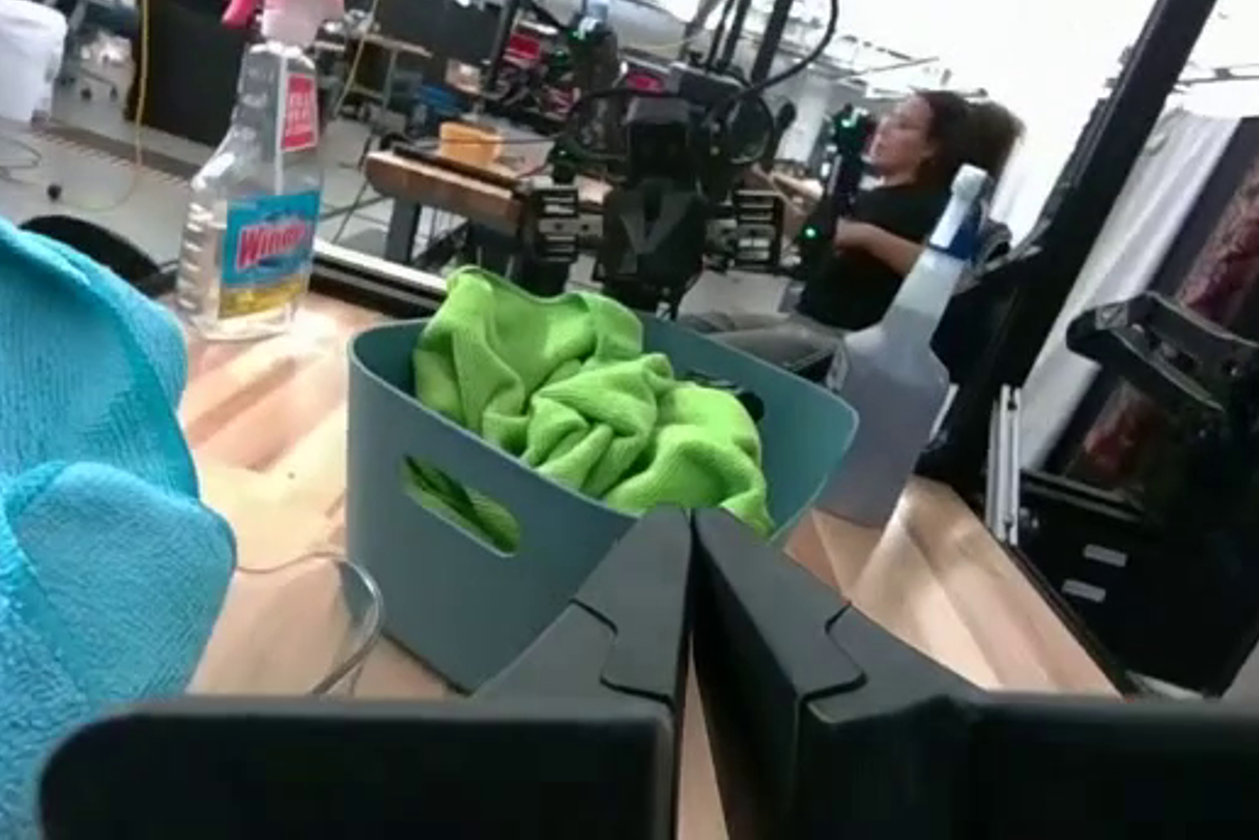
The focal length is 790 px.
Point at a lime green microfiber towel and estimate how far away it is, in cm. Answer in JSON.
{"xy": [538, 374], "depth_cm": 41.0}
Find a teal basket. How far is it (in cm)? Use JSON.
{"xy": [474, 597], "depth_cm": 31.0}
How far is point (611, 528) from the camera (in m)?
0.269
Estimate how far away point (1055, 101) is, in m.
4.362
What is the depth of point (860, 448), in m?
0.620
